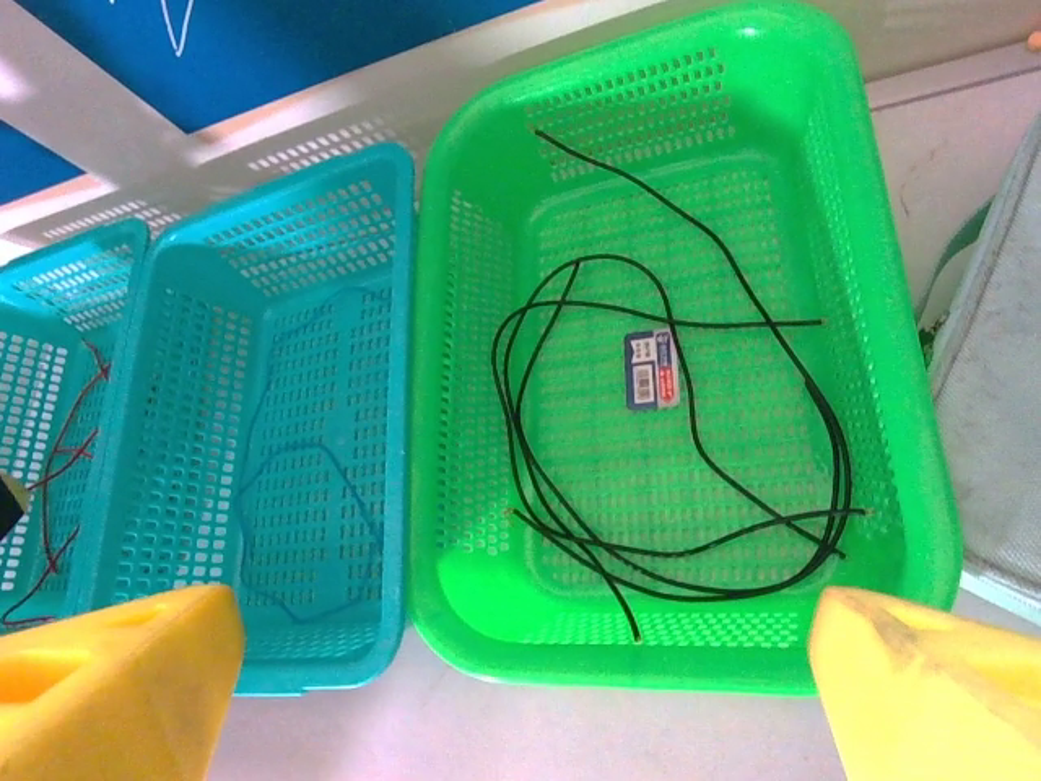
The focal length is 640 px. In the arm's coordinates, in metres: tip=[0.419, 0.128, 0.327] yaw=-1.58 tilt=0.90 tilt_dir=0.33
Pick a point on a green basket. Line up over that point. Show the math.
Green basket: pixel (736, 106)
Spot straight below the gripper: (721, 628)
Offset right in the image ≈ 0.040 m
Offset up in the image ≈ 0.322 m
Image right, in the arm's axes = (cos(yaw), sin(yaw)) = (cos(-1.58), sin(-1.58)) = (-0.009, -1.000)
Image up, in the arm's axes = (-sin(yaw), cos(yaw)) = (1.000, -0.009)
Move = offset right × image right + offset up × image up = 0.040 × (-0.009, -1.000) + 0.322 × (1.000, -0.009) = (0.322, -0.043) m
Target = tip + move = (0.419, 0.128) + (0.322, -0.043) = (0.741, 0.085) m
Distance to move = √(0.322² + (-0.043)²) = 0.325 m
Lined up to begin with (within 0.02 m)? 0.325 ≥ 0.02, so no
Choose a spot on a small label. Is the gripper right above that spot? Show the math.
Small label: pixel (653, 389)
Spot straight below the gripper: (721, 628)
Offset right in the image ≈ -0.035 m
Offset up in the image ≈ 0.148 m
Image right, in the arm's axes = (cos(yaw), sin(yaw)) = (cos(-1.58), sin(-1.58)) = (-0.009, -1.000)
Image up, in the arm's axes = (-sin(yaw), cos(yaw)) = (1.000, -0.009)
Move = offset right × image right + offset up × image up = -0.035 × (-0.009, -1.000) + 0.148 × (1.000, -0.009) = (0.148, 0.034) m
Target = tip + move = (0.419, 0.128) + (0.148, 0.034) = (0.567, 0.162) m
Distance to move = √(0.148² + 0.034²) = 0.152 m
Lined up (within 0.02 m)? 0.152 ≥ 0.02, so no
